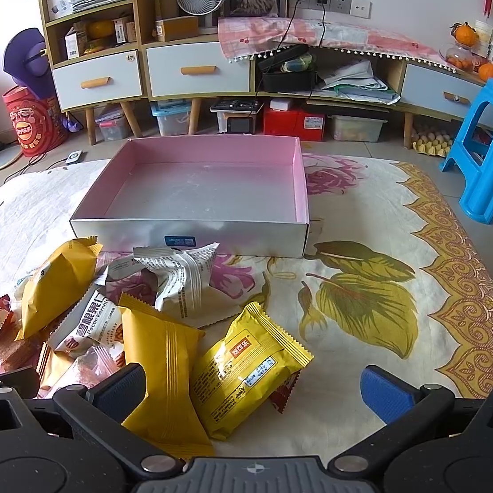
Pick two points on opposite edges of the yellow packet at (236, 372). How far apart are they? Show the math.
Real span ~ 5.2 cm
Edge pixels: (211, 348), (265, 400)
Span in pixels = sqrt((265 - 211)**2 + (400 - 348)**2) = 75 px
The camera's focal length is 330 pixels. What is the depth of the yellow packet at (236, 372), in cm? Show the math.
Depth = focal length * real span / span in pixels = 330 * 5.2 / 75 = 22.9 cm
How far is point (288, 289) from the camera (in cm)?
31.0
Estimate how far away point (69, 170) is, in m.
0.466
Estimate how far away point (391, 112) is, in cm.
114.8
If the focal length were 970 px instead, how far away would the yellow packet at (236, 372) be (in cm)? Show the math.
Depth = focal length * real span / span in pixels = 970 * 5.2 / 75 = 67.3 cm
